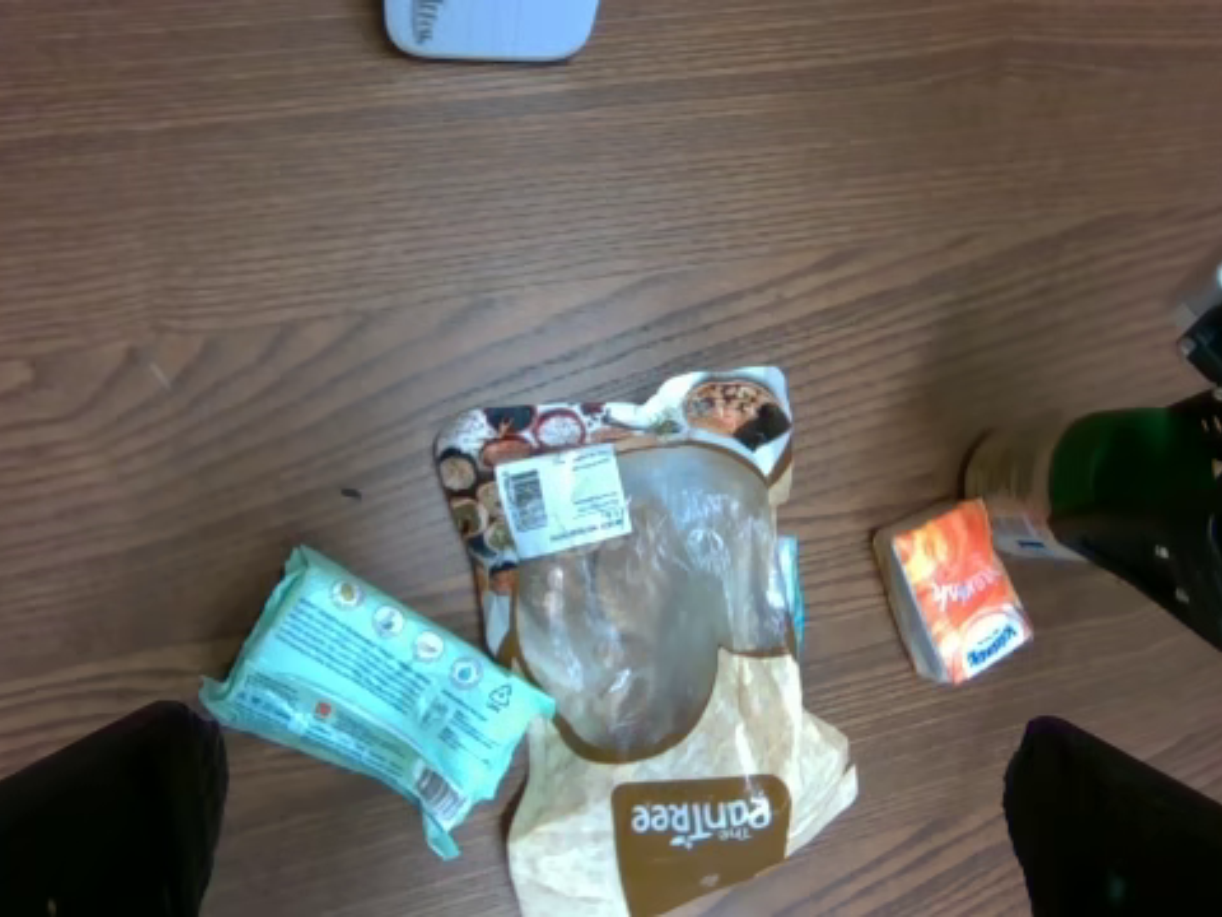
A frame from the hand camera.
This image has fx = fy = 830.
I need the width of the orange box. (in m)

0.057 m

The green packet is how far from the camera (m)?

0.322 m

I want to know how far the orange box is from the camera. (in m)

0.380 m

